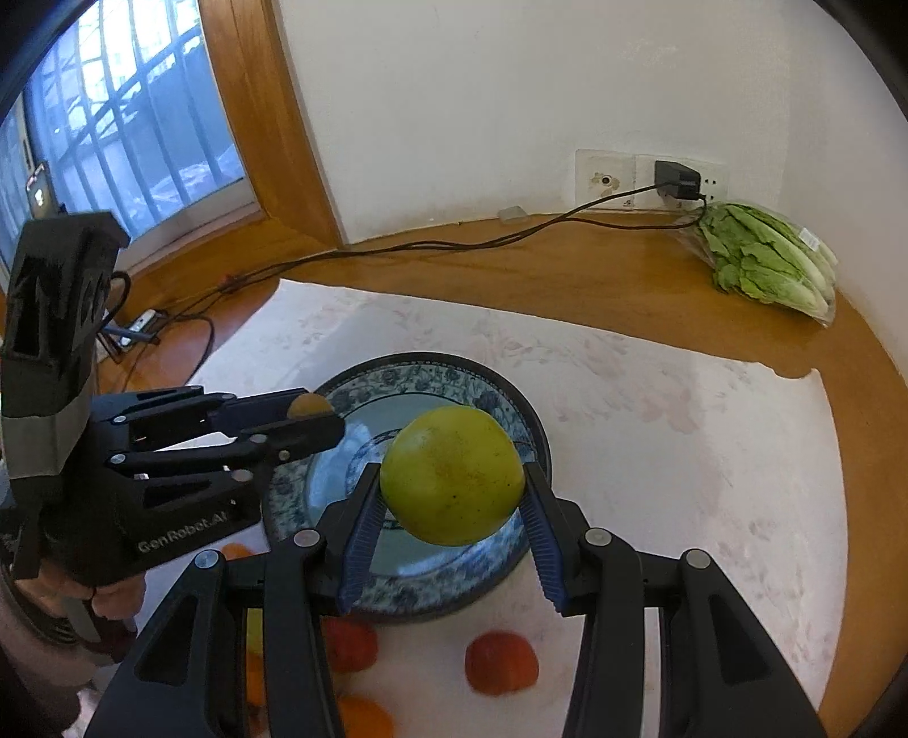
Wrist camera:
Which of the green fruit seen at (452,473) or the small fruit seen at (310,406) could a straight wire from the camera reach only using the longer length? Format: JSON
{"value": "the small fruit"}
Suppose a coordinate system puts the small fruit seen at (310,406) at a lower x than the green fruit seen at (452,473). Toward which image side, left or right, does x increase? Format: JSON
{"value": "right"}
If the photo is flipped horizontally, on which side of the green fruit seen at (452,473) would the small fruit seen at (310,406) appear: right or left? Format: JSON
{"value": "right"}
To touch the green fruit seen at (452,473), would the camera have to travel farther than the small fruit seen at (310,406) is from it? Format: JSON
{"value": "no"}
